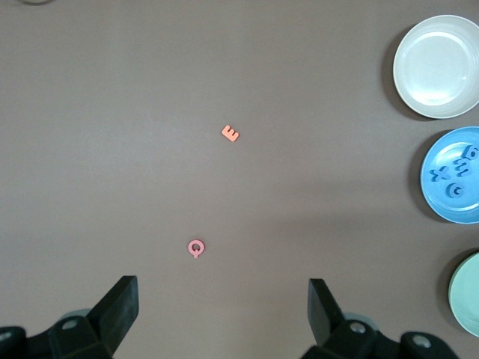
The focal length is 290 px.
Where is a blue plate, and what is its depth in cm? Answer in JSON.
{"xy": [450, 171], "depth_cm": 60.0}
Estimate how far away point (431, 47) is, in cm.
58.1
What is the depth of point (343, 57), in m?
0.588
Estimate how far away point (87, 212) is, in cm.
61.1
